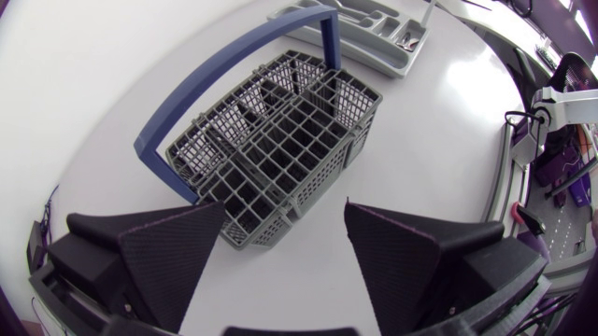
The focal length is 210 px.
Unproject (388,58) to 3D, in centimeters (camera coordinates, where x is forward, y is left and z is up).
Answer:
(40.6, -22.0, 21.1)

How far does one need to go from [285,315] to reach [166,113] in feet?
0.898

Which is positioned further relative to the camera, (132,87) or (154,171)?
(132,87)

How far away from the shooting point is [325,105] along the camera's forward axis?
22.5 centimetres

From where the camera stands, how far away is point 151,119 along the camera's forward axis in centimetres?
11.7

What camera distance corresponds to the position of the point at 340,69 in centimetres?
23.7

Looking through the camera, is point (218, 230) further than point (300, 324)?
No

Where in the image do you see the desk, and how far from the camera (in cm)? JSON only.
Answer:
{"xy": [439, 140], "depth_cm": 30.8}

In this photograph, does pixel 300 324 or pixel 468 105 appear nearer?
pixel 300 324

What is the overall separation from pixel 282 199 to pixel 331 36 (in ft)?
0.556

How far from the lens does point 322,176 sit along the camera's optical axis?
0.230 metres

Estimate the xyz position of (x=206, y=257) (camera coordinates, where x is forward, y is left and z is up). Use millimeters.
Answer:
(82, 38, -47)

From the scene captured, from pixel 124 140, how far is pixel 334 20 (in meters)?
0.516

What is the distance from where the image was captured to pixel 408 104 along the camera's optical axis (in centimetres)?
35.0

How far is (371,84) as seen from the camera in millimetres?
381

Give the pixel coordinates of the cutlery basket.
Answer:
(279,140)

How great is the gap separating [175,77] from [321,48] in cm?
38.2

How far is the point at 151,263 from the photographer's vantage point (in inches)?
1.84

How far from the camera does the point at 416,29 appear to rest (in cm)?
44.7
